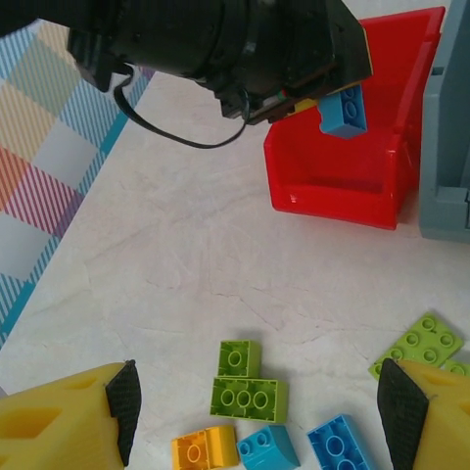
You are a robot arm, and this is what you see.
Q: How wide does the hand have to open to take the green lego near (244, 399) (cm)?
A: 3.1 cm
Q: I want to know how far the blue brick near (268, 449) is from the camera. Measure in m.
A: 0.283 m
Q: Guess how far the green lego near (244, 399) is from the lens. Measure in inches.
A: 12.7 in
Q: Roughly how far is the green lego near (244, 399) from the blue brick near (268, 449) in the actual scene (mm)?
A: 49 mm
